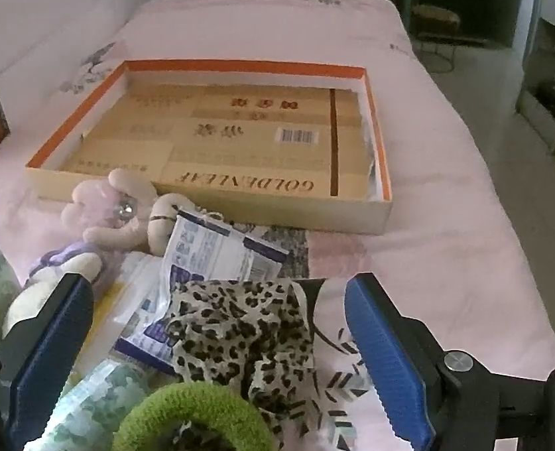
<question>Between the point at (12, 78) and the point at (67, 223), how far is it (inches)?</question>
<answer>11 in</answer>
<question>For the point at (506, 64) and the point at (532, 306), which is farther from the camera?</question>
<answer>My answer is the point at (506, 64).</answer>
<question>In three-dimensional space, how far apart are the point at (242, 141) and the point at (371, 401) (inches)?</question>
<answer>I get 10 in.</answer>
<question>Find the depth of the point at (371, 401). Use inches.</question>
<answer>That's 8 in.</answer>
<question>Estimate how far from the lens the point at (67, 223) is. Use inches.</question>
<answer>Roughly 11 in from the viewpoint.</answer>
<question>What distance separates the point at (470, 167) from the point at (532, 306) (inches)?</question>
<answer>I'd say 6 in.</answer>
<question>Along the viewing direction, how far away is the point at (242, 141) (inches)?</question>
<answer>Looks like 15 in.</answer>
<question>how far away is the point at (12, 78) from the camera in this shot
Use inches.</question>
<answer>Somewhere near 16 in.</answer>
